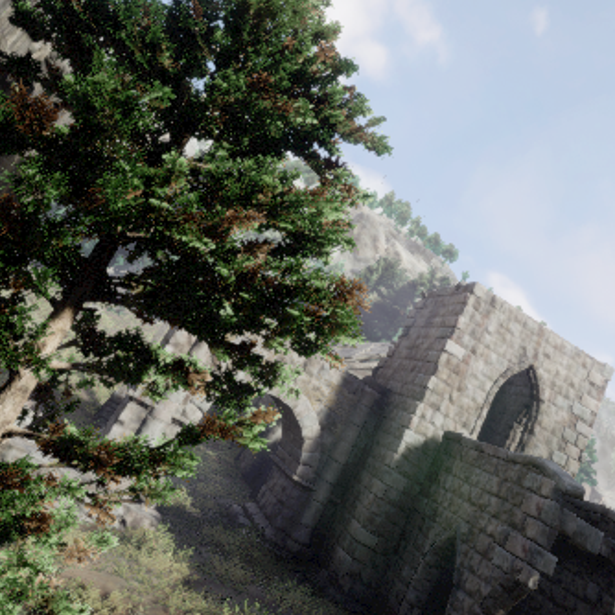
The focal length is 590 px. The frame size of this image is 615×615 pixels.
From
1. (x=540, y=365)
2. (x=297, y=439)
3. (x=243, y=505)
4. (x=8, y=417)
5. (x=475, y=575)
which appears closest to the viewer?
(x=8, y=417)

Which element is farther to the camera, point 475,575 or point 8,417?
point 475,575

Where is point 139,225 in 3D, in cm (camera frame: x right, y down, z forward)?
(-172, -91, 644)

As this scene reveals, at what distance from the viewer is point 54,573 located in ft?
24.1

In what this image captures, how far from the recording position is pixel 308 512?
783 inches

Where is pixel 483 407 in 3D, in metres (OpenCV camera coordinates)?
(5.60, 3.04, 18.67)

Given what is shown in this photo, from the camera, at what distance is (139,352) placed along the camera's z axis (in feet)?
28.6

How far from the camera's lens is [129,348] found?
28.2 ft

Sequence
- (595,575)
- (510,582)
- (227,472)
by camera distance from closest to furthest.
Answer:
(510,582) → (595,575) → (227,472)

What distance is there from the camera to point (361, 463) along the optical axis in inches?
795

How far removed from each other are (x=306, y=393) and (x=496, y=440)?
28.6ft

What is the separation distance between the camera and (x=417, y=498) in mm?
18009

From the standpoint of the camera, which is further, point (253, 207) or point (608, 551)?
point (608, 551)

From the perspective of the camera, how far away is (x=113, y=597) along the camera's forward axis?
13.1 m

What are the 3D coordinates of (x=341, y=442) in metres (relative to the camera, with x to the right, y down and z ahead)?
(1.28, 4.21, 20.25)

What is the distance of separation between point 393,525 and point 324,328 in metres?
13.6

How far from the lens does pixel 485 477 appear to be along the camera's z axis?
1536cm

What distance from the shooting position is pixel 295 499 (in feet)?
65.8

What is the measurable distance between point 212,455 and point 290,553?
9.98 m

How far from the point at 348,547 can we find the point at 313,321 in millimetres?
13680

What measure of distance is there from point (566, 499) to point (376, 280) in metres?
43.0

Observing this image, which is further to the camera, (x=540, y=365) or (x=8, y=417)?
(x=540, y=365)

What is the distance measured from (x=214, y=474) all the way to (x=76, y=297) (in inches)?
834
